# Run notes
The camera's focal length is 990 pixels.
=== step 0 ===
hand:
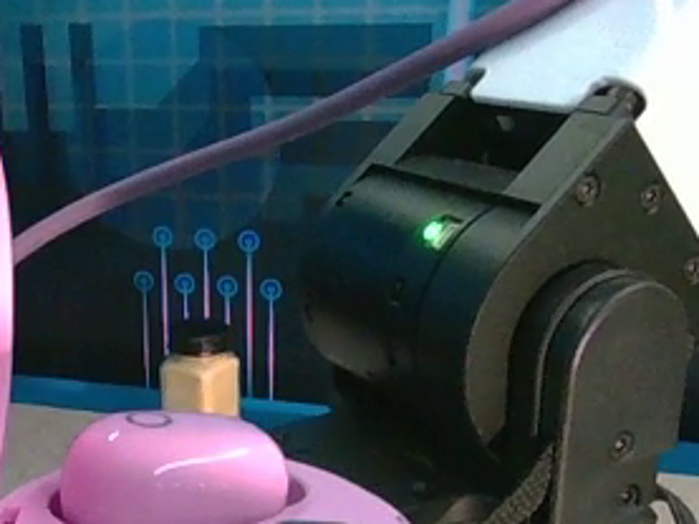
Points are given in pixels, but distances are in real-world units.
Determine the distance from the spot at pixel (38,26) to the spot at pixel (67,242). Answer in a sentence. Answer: The distance of the spot at pixel (38,26) from the spot at pixel (67,242) is about 0.178 m.
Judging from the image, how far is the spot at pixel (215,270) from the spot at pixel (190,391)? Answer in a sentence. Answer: The actual distance between the spot at pixel (215,270) and the spot at pixel (190,391) is close to 0.177 m.
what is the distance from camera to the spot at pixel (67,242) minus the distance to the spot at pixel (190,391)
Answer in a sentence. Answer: The distance from the camera to the spot at pixel (67,242) exceeds that to the spot at pixel (190,391) by 0.176 m.
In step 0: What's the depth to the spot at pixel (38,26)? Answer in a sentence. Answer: Measured from the camera, the spot at pixel (38,26) is 0.771 m away.
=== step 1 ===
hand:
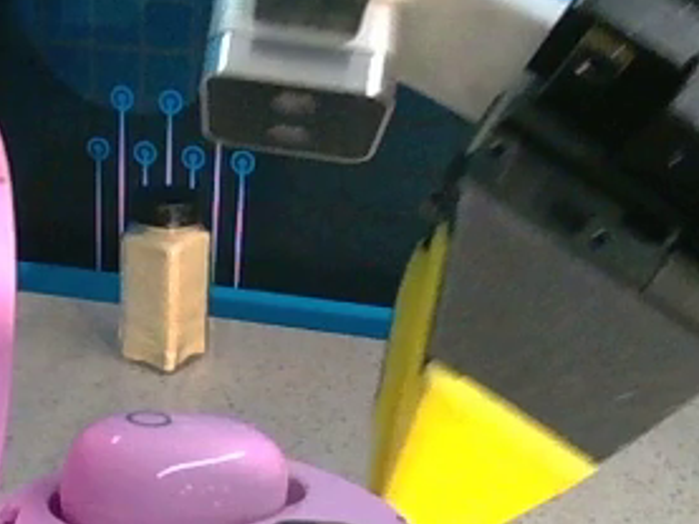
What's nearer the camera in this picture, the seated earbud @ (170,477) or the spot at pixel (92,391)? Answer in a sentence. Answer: Of the seated earbud @ (170,477) and the spot at pixel (92,391), nearest the camera position is the seated earbud @ (170,477).
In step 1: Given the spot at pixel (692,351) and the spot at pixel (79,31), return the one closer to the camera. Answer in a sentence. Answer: Out of the spot at pixel (692,351) and the spot at pixel (79,31), closest to the camera is the spot at pixel (692,351).
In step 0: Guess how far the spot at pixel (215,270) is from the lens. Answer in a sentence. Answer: The distance between the lens and the spot at pixel (215,270) is 0.798 m.
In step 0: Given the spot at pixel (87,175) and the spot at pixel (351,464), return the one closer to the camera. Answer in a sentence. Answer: Of the spot at pixel (87,175) and the spot at pixel (351,464), the one in front from the camera's view is the spot at pixel (351,464).
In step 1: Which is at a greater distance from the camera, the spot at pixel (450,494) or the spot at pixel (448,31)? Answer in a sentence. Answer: From the camera's viewpoint, the farther of the spot at pixel (450,494) and the spot at pixel (448,31) is the spot at pixel (448,31).
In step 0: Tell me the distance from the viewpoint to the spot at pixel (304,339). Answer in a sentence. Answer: The camera's distance to the spot at pixel (304,339) comes out to 0.801 m.
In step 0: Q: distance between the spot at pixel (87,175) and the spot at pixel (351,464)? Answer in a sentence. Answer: In the real scene, the spot at pixel (87,175) and the spot at pixel (351,464) are separated by 0.627 m, point to point.
